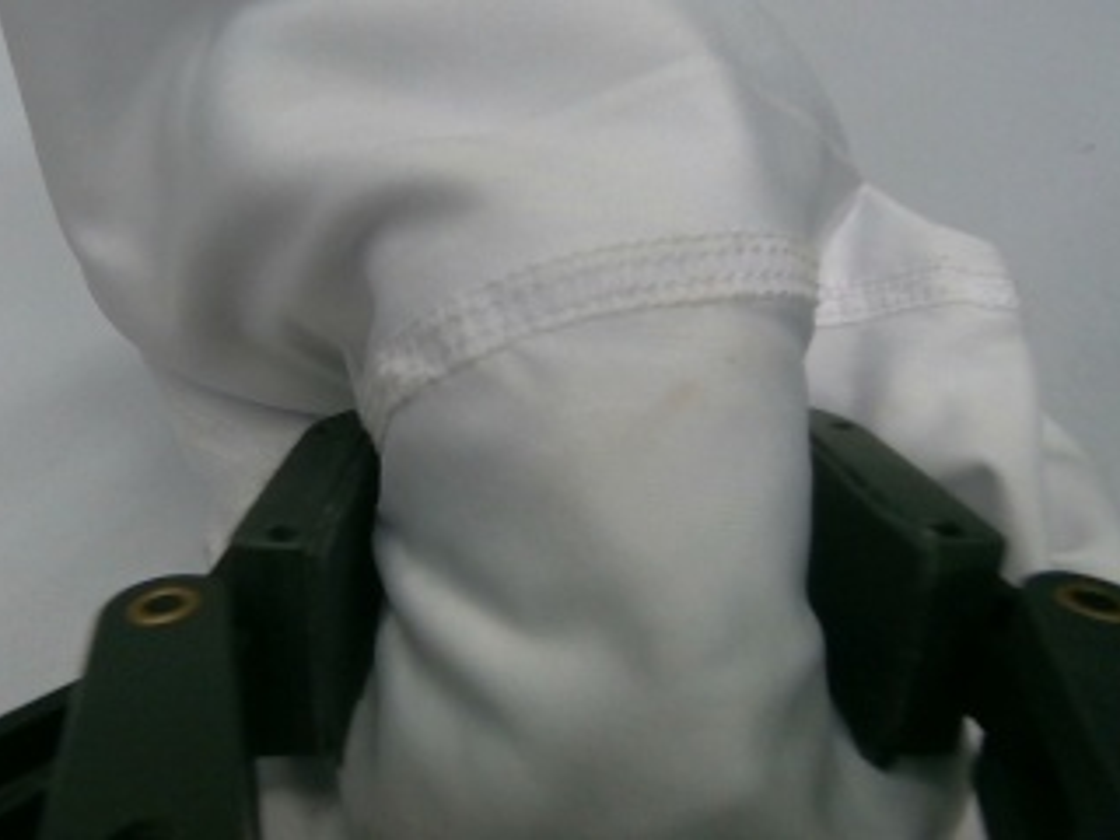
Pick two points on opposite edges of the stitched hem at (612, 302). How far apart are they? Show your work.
Real size: about 4.0 cm
Edges: (365, 379), (800, 244)
Apparent size = sqrt((800 - 365)^2 + (379 - 244)^2) = 455 px
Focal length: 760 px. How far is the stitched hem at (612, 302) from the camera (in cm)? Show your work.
Depth = focal length * real size / apparent size = 760 * 4.0 / 455 = 6.7 cm
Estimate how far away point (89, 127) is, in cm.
8.3
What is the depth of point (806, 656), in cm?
6.7
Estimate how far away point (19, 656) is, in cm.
11.6
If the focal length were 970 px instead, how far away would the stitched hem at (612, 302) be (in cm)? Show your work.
Depth = focal length * real size / apparent size = 970 * 4.0 / 455 = 8.5 cm
